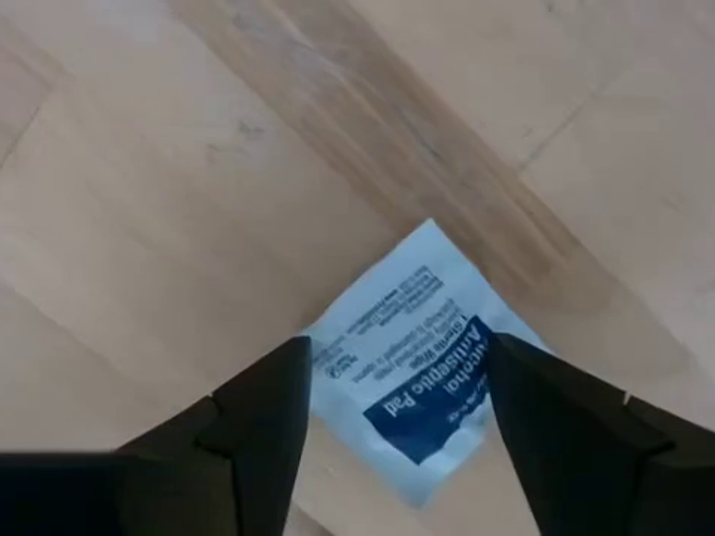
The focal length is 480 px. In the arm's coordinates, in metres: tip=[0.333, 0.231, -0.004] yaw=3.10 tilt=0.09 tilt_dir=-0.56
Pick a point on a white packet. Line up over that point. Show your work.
White packet: at (419, 350)
Spot straight below the gripper: (396, 352)
Error right in the picture ~ 0.004 m
Error up in the picture ~ 0.004 m
Picture right, in the arm's axes = (cos(yaw), sin(yaw)) = (cos(3.10), sin(3.10)) = (-0.999, 0.042)
Picture up, in the arm's axes = (-sin(yaw), cos(yaw)) = (-0.042, -0.999)
Move = error right * picture right + error up * picture up = 0.004 * (-0.999, 0.042) + 0.004 * (-0.042, -0.999) = (-0.004, -0.004) m
New position = tip + move = (0.333, 0.231) + (-0.004, -0.004) = (0.329, 0.227) m
Length of the move = sqrt((-0.004)**2 + (-0.004)**2) = 0.006 m
Lined up to begin with (within 0.02 m)? 0.006 < 0.02, so yes
